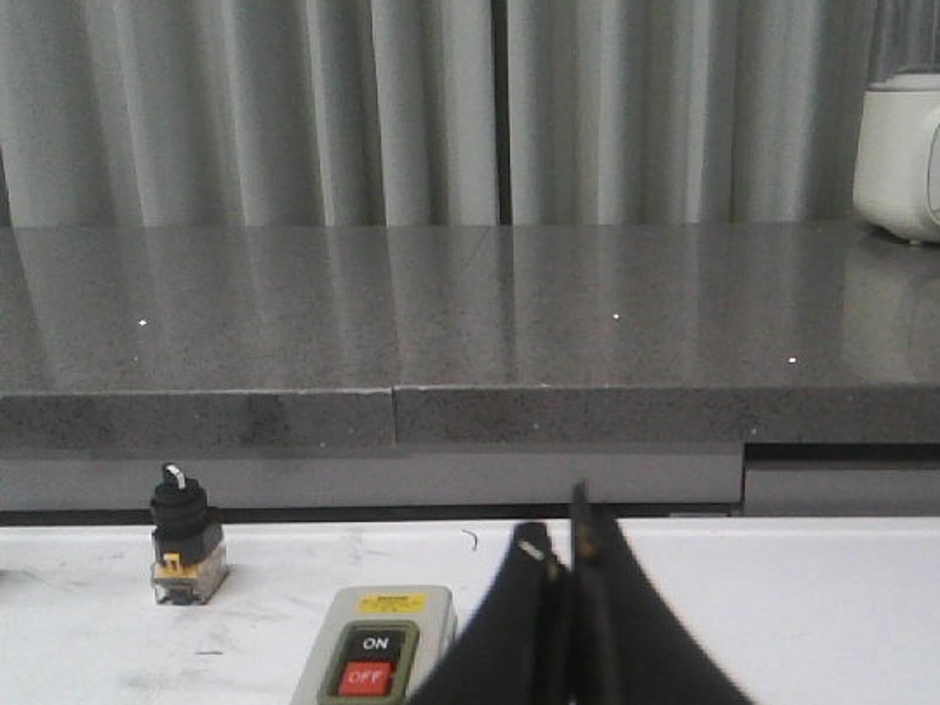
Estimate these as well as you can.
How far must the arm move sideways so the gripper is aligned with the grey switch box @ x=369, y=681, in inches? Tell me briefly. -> 3 inches left, more or less.
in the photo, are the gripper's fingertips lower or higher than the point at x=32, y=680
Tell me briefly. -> In the photo, the gripper's fingertips appear higher than the point at x=32, y=680.
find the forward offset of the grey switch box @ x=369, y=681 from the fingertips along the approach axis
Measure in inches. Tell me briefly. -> About 7 inches.
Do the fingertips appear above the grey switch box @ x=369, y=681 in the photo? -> Yes.
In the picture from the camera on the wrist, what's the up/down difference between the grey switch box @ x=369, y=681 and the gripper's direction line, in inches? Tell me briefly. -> Approximately 7 inches down.
